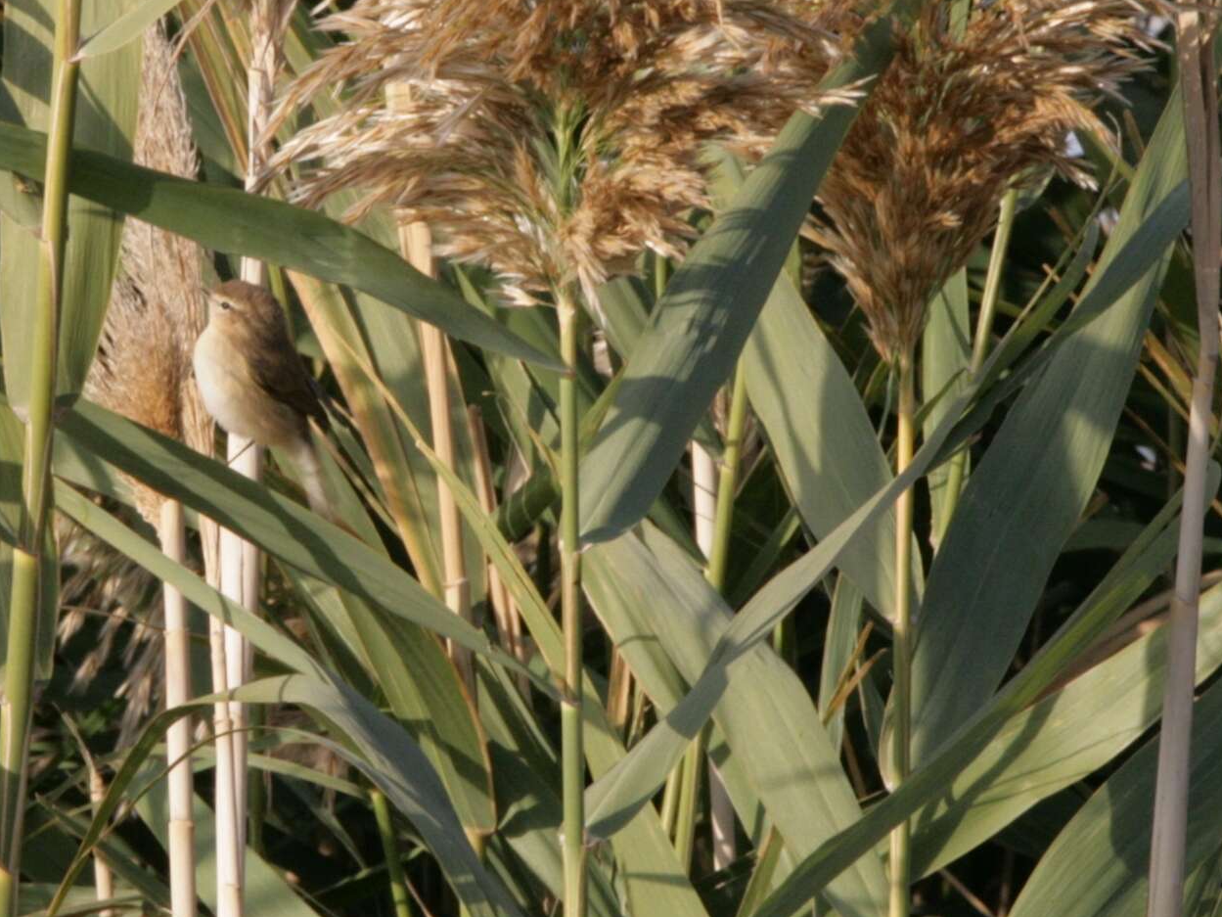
Operator: Please tell me the depth of the small brown bird at (259, 380) as seen from the camera. Report lengths in m. Answer in JSON.
Robot: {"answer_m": 1.48}
Operator: Is the small brown bird at (259, 380)'s width under 0.1 m? Answer in JSON.
Robot: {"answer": true}
Operator: In the real world, how long is the small brown bird at (259, 380)? Report lengths in m. Answer in JSON.
Robot: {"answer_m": 0.13}
